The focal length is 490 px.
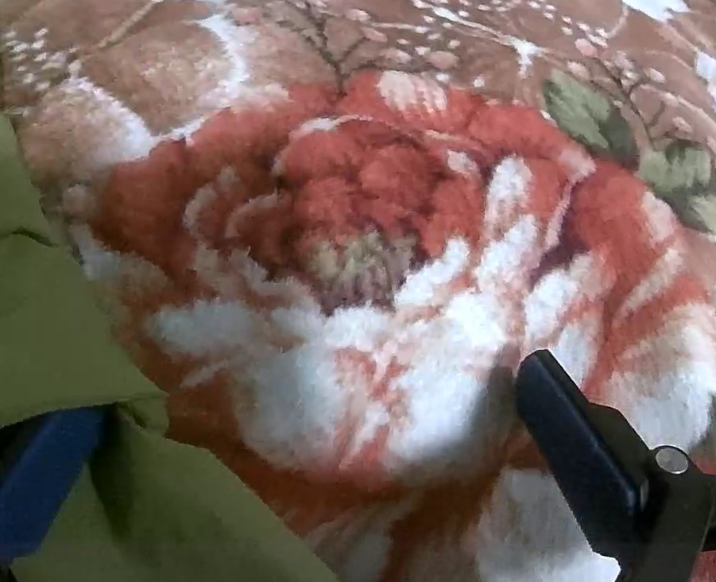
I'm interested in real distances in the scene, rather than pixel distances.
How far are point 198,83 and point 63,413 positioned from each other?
10.6cm

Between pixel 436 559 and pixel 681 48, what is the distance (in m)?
0.24

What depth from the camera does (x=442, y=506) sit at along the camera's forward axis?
104 mm

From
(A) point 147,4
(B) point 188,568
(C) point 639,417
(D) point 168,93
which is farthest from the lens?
(A) point 147,4

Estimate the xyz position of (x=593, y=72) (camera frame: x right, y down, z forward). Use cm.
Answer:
(9.4, -8.1, 16.1)

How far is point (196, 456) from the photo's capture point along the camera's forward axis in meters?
0.10

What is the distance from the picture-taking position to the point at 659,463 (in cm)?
7.2

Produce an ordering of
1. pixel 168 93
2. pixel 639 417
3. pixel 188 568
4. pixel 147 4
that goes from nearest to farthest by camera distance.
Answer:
1. pixel 188 568
2. pixel 639 417
3. pixel 168 93
4. pixel 147 4

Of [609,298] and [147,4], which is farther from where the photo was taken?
[147,4]

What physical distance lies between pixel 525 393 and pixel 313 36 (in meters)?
0.13

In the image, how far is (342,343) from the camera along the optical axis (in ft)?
0.36

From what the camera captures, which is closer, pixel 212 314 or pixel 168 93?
pixel 212 314

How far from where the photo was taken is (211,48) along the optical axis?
0.479 feet

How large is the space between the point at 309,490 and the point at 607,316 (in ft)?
0.28

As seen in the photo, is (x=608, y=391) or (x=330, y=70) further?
(x=330, y=70)

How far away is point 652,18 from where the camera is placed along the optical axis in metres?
0.19

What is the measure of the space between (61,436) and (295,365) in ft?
0.17

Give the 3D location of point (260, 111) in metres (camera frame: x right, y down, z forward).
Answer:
(-0.028, -0.052, 0.135)

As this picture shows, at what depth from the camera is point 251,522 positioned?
0.09m

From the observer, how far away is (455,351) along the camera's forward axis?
113mm

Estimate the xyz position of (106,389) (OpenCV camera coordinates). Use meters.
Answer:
(-0.051, 0.022, 0.090)

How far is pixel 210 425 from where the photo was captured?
0.340 ft
